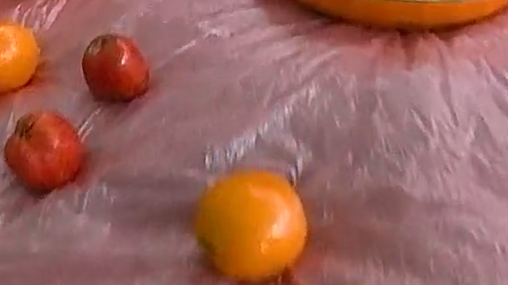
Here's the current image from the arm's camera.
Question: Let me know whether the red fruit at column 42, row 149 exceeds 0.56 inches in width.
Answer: Yes.

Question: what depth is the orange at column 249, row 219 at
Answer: 7 inches.

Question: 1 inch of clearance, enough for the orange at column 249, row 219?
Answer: No.

